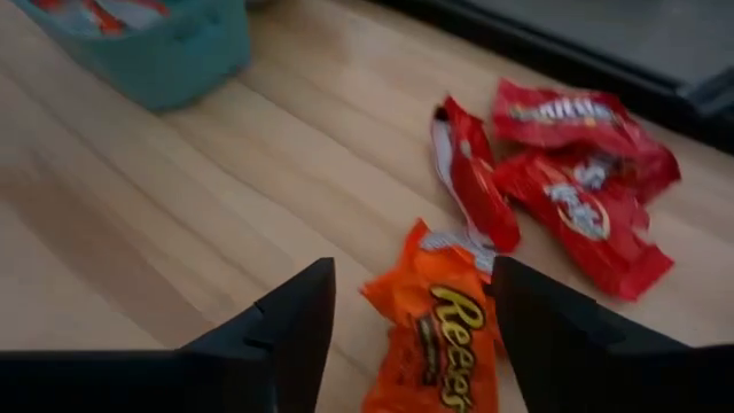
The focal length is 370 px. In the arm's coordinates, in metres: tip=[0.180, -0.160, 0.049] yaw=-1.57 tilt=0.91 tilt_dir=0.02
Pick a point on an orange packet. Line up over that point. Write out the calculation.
Orange packet: pixel (442, 333)
Going straight down, the gripper lands at: (403, 299)
Offset right in the image ~ 0.013 m
Offset up in the image ~ -0.012 m
Image right, in the arm's axes = (cos(yaw), sin(yaw)) = (cos(-1.57), sin(-1.57)) = (0.001, -1.000)
Image up, in the arm's axes = (-sin(yaw), cos(yaw)) = (1.000, 0.001)
Move = offset right * image right + offset up * image up = 0.013 * (0.001, -1.000) + (-0.012) * (1.000, 0.001) = (-0.012, -0.013) m
Target = tip + move = (0.180, -0.160) + (-0.012, -0.013) = (0.168, -0.173) m
Distance to move = sqrt((-0.012)**2 + (-0.013)**2) = 0.018 m
Lined up before moving (within 0.02 m)? 0.018 < 0.02, so yes
